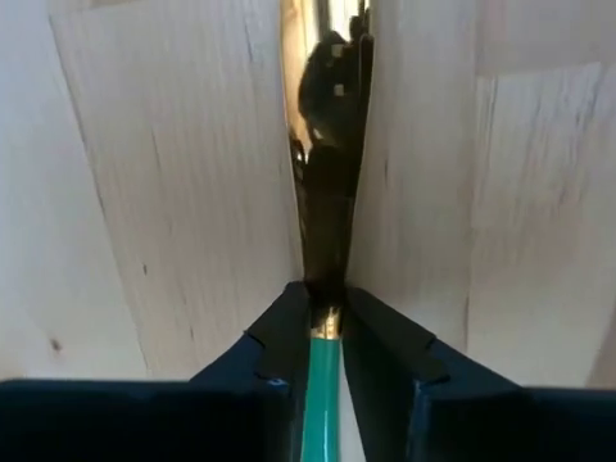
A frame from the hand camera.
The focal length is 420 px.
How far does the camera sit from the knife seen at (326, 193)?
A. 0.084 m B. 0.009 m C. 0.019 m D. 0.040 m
A
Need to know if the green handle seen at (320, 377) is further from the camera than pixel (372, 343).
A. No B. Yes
B
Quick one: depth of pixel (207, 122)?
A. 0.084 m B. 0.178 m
A
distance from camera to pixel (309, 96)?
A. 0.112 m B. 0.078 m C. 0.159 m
B
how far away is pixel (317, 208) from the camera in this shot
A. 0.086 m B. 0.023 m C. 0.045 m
A
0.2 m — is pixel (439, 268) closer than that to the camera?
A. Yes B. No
A
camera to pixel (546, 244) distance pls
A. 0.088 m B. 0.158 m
A
